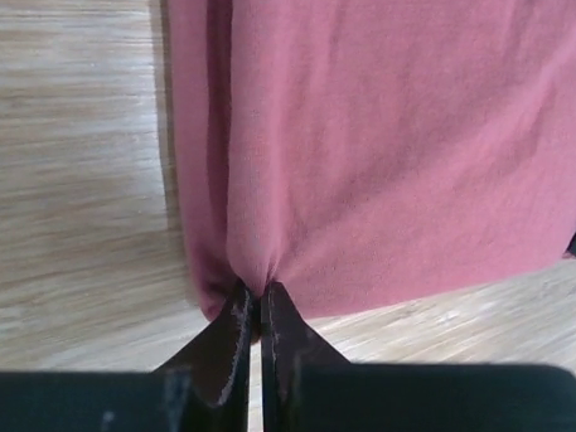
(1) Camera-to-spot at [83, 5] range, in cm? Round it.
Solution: 11 centimetres.
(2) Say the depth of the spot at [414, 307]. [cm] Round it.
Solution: 21 centimetres.
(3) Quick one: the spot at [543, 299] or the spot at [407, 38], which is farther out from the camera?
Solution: The spot at [543, 299].
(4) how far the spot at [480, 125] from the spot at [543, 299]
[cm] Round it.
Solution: 14 centimetres.
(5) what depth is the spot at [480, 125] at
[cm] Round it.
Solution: 18 centimetres.
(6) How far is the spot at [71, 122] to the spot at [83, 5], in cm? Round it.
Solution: 3 centimetres.
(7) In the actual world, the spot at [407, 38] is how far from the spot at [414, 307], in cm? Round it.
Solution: 11 centimetres.
